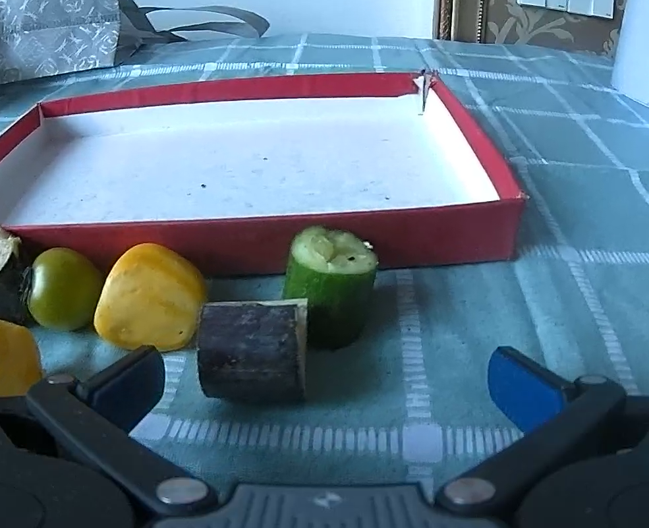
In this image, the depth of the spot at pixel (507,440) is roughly 15.1 centimetres.
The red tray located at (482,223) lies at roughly 21.0 centimetres from the camera.
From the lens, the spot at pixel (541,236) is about 24.4 centimetres away.
